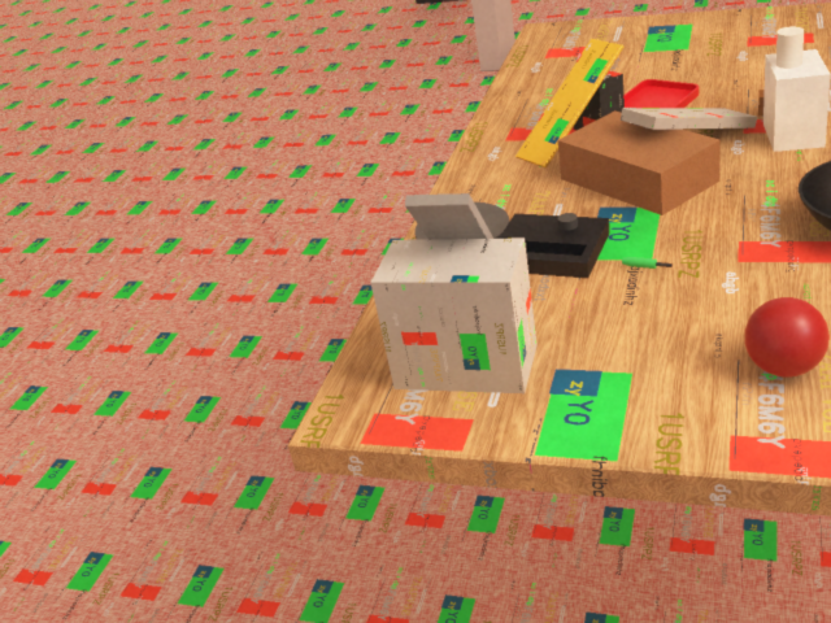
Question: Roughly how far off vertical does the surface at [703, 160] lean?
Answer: 0 deg.

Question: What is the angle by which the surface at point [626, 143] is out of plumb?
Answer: 90 deg.

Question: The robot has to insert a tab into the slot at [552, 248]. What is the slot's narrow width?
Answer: 0.019 metres.

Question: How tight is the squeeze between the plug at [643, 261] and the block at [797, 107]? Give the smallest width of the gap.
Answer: 0.239 metres.

